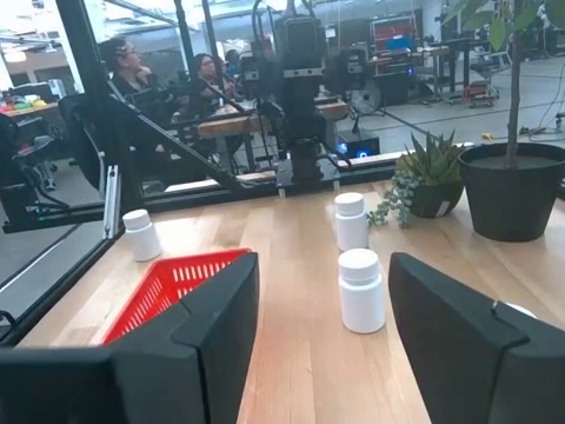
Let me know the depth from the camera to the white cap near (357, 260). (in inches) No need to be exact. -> about 13 in
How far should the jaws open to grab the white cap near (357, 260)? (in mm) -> about 33 mm
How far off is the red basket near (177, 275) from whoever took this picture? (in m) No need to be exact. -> about 0.43 m
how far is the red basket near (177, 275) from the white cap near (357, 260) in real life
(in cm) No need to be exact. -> about 21 cm
